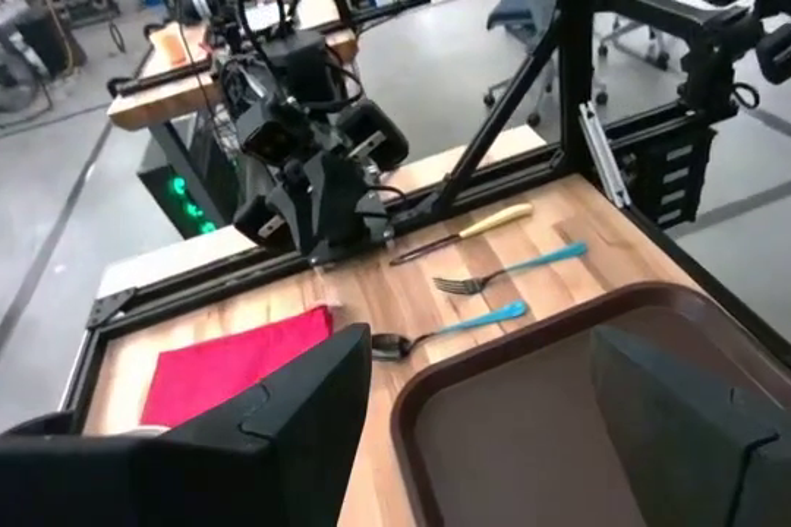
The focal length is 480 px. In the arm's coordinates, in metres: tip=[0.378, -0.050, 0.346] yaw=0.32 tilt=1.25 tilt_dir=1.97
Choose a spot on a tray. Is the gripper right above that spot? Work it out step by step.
Tray: pixel (503, 444)
Going straight down, the gripper lands: below the picture
Error right in the picture ~ -0.032 m
Error up in the picture ~ 0.175 m
Picture right, in the arm's axes = (cos(yaw), sin(yaw)) = (cos(0.32), sin(0.32)) = (0.949, 0.315)
Picture up, in the arm's axes = (-sin(yaw), cos(yaw)) = (-0.315, 0.949)
Move = error right * picture right + error up * picture up = -0.032 * (0.949, 0.315) + 0.175 * (-0.315, 0.949) = (-0.085, 0.156) m
Target = tip + move = (0.378, -0.050) + (-0.085, 0.156) = (0.293, 0.106) m
Distance to move = sqrt((-0.085)**2 + 0.156**2) = 0.178 m
Lined up (within 0.02 m)? 0.178 >= 0.02, so no
